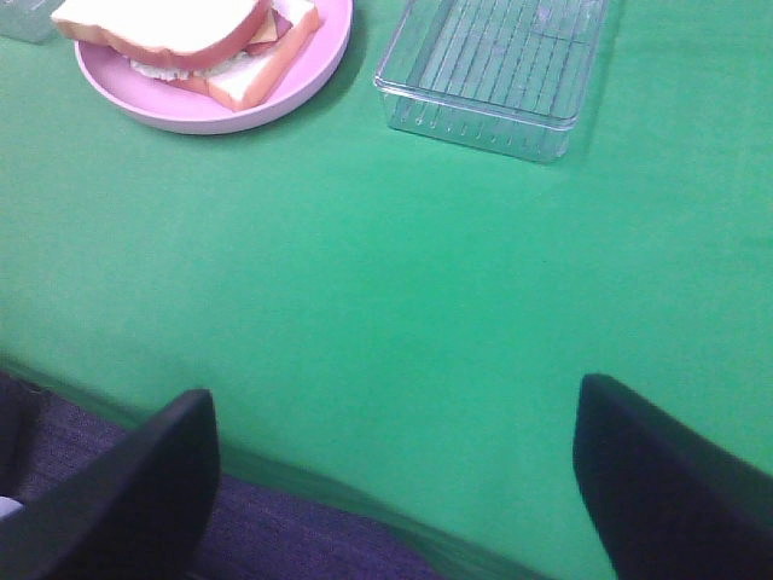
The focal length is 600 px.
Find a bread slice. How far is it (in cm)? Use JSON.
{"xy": [189, 35], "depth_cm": 41.6}
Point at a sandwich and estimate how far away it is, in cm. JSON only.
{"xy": [226, 51], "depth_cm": 41.9}
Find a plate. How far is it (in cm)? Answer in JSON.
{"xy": [160, 105], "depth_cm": 43.8}
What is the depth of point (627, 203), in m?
0.394
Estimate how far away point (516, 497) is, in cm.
31.7
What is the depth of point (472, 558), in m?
0.314
